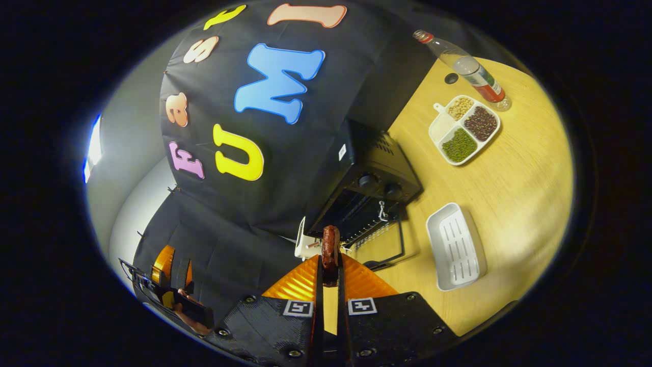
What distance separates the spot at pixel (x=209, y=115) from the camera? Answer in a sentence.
The depth is 50.8 centimetres.
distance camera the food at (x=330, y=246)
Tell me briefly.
Looks like 11.7 centimetres.
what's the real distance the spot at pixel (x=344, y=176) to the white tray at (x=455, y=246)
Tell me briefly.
~24.7 centimetres
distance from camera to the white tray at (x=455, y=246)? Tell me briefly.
Roughly 18.5 centimetres.
